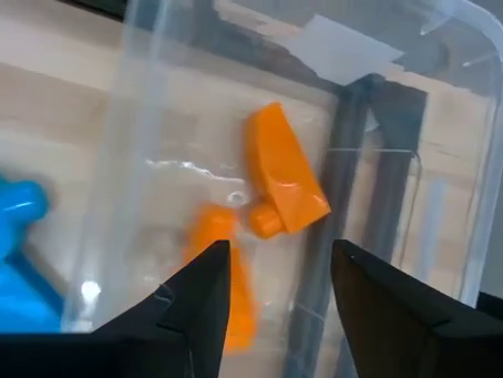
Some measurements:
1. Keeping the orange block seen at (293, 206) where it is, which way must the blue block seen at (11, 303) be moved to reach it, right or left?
right
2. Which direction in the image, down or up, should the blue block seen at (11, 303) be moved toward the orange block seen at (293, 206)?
up
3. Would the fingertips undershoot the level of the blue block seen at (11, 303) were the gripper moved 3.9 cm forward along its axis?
yes
